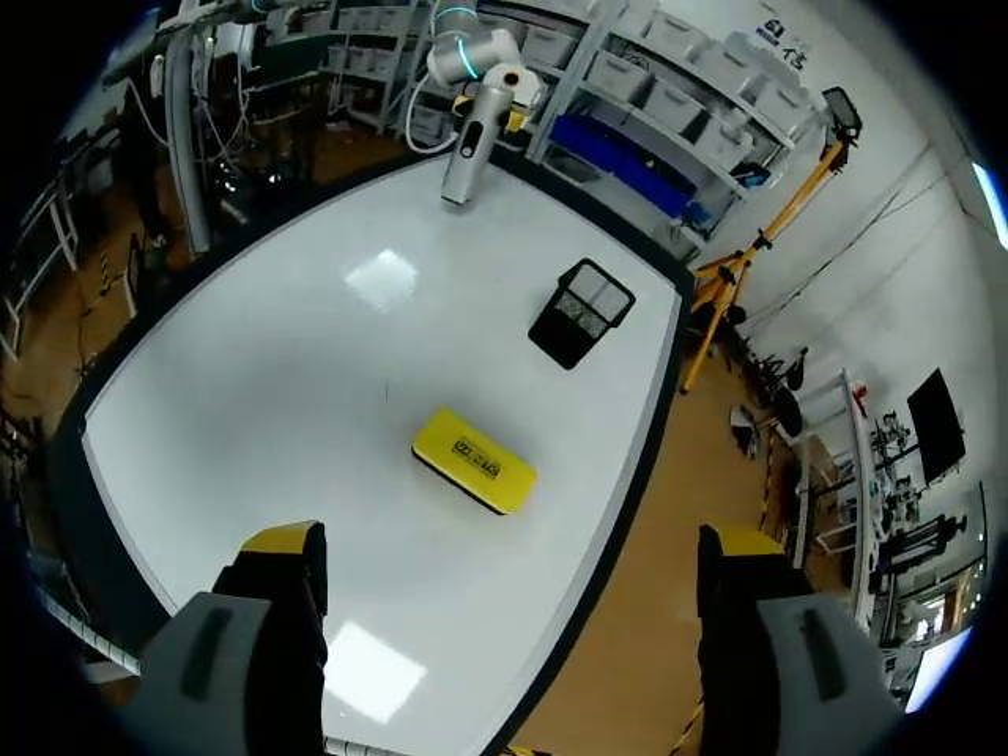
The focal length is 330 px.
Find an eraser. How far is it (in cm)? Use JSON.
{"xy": [473, 460], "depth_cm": 28.0}
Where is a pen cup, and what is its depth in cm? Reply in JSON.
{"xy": [578, 312], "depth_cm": 34.1}
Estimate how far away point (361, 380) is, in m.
0.309
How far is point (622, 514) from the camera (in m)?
0.337
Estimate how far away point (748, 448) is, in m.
1.683
